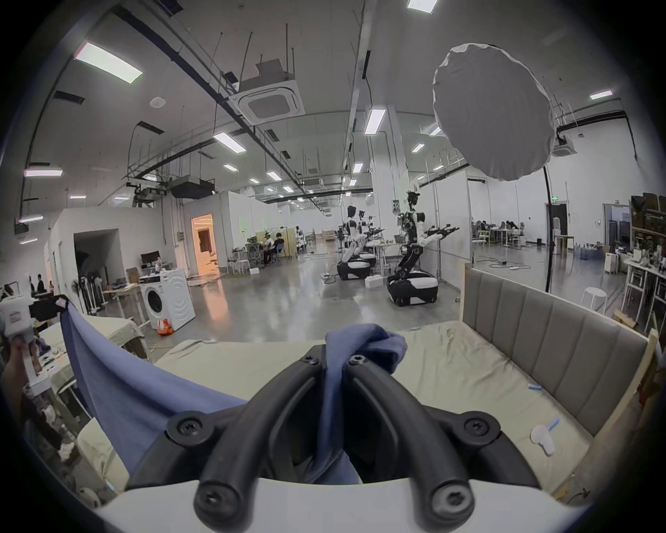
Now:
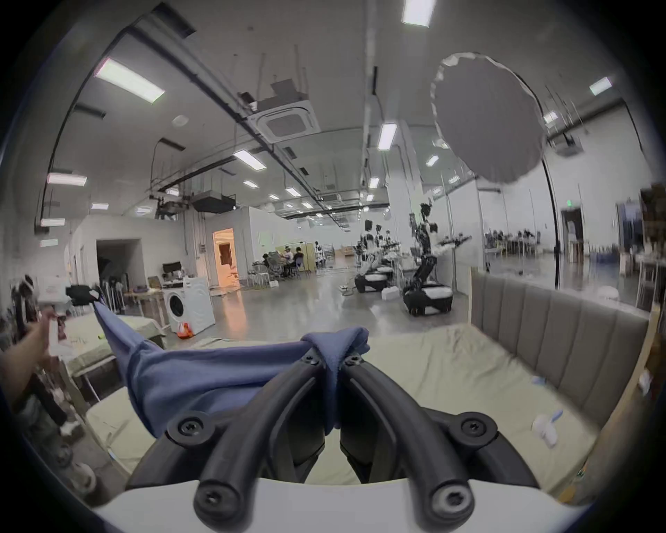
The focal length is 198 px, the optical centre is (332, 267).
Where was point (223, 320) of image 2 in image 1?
[204, 311]
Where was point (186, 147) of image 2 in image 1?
[165, 130]
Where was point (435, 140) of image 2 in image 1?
[423, 127]
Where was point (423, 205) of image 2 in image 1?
[410, 193]
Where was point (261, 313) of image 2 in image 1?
[242, 302]
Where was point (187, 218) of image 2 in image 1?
[165, 204]
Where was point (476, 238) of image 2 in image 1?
[463, 229]
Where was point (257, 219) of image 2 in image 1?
[236, 203]
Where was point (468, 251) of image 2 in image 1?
[454, 241]
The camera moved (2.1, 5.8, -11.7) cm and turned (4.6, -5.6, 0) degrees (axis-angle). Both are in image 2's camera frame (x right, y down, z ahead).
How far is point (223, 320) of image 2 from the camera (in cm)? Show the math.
Match in image 1: (204, 311)
Lens distortion: too large to triangulate
Depth by eye ≈ 321.0 cm
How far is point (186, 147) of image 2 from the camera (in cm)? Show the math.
Match in image 1: (165, 130)
Lens distortion: too large to triangulate
Depth by eye ≈ 488.5 cm
